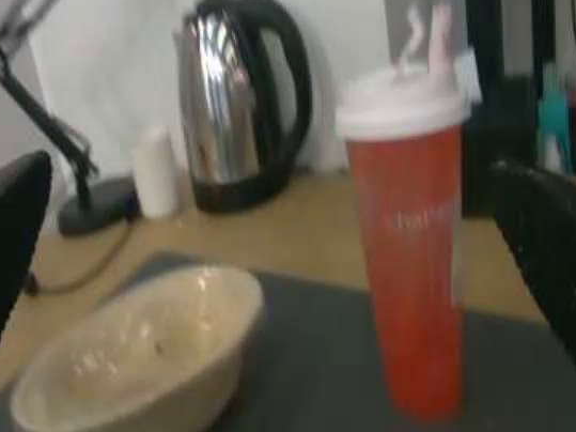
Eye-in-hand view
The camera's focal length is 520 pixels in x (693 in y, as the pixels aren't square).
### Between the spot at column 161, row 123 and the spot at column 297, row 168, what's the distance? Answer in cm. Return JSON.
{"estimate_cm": 30.7}

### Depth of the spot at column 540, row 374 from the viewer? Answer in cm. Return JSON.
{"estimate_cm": 42.3}

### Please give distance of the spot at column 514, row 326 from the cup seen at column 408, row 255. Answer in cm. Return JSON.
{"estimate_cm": 16.3}

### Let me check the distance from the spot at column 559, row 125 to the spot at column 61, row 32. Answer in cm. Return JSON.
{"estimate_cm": 94.7}

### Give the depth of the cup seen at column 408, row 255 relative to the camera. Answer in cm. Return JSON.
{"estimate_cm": 36.1}

